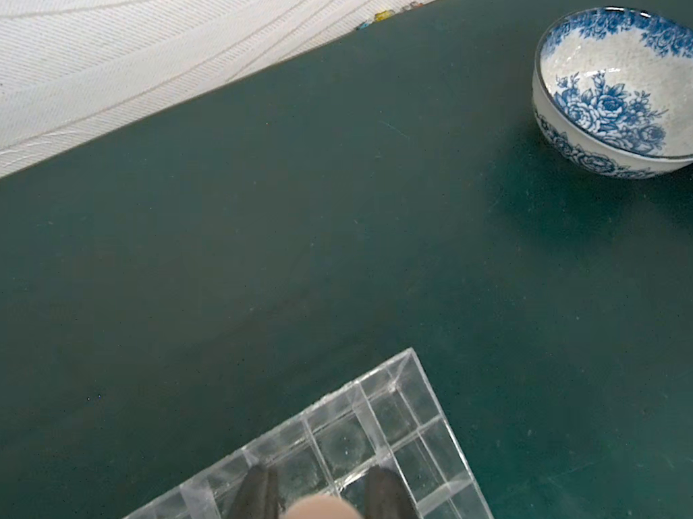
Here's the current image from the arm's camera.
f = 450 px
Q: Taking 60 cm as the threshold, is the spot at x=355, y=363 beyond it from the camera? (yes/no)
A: no
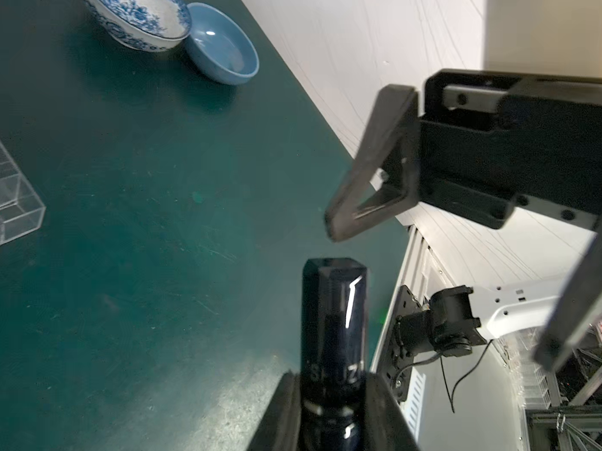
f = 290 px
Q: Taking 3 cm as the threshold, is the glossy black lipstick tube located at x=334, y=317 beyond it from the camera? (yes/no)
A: yes
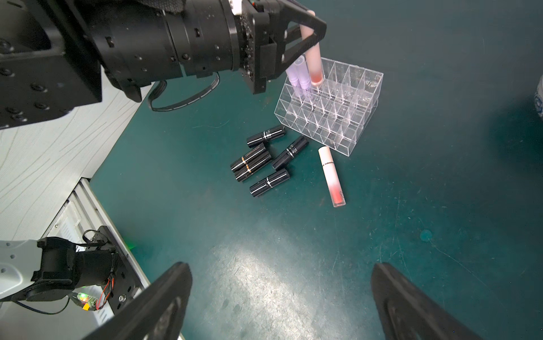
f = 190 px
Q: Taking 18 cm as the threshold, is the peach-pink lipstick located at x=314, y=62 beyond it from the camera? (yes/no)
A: yes
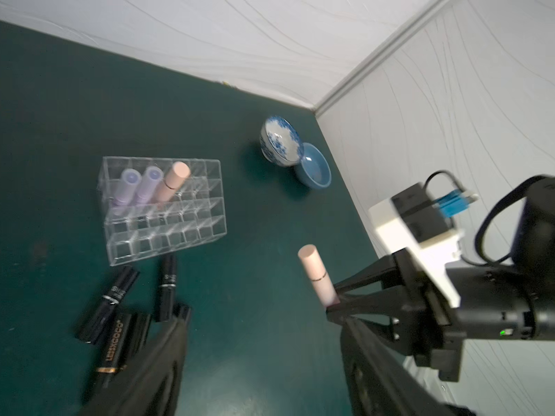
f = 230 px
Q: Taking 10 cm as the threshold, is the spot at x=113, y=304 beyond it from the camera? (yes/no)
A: yes
